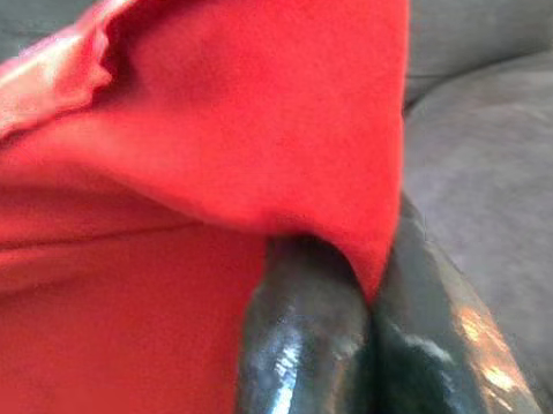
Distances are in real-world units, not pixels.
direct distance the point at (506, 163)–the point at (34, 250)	21 inches
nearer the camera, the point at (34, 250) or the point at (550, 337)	the point at (34, 250)
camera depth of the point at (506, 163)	21 inches
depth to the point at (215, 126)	3 inches
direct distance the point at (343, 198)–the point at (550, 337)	14 inches
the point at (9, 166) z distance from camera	3 inches
